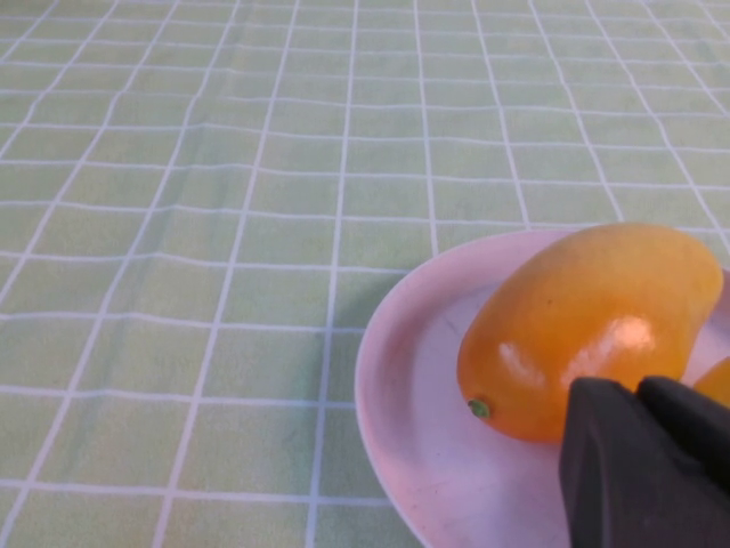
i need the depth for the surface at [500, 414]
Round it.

22 centimetres

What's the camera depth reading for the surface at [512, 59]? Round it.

49 centimetres

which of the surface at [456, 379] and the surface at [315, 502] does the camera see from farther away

the surface at [456, 379]

